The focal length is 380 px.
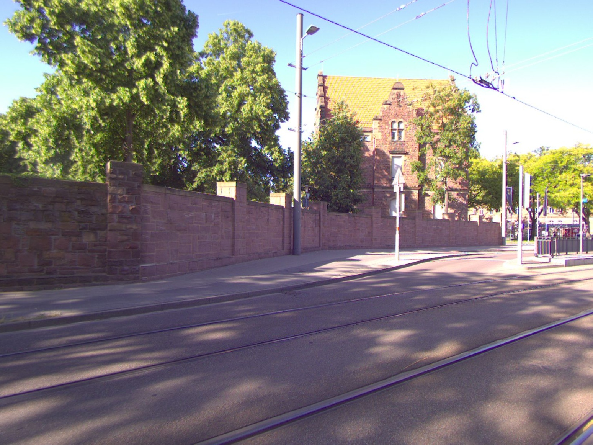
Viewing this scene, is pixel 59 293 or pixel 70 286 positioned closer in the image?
pixel 59 293

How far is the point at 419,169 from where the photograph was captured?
131 feet

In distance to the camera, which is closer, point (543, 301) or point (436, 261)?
point (543, 301)

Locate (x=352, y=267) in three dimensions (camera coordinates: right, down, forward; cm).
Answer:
(186, 146, 1256)

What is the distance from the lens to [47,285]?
8120 millimetres

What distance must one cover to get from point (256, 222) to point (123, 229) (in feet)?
20.3

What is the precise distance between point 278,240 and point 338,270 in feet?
16.6

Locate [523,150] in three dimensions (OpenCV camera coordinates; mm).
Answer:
(36460, -11049, 60126)

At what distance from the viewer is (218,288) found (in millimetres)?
8361

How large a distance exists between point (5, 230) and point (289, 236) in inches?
439

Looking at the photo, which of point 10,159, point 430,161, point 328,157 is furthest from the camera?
point 10,159

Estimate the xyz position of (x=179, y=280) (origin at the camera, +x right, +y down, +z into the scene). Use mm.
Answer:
(-2813, 1337, 9096)

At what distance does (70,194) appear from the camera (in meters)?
8.44

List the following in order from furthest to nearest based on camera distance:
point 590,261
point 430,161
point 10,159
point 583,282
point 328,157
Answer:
point 10,159, point 430,161, point 328,157, point 590,261, point 583,282

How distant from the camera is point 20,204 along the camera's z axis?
26.2ft

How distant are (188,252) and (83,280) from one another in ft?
9.56

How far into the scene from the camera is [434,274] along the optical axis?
12.2 meters

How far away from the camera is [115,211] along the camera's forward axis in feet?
29.0

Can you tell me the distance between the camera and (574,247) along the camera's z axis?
22.7m

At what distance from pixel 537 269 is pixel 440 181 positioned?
25.3m

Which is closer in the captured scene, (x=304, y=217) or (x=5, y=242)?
(x=5, y=242)

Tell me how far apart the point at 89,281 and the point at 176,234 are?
2.46 meters

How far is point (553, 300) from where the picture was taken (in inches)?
317
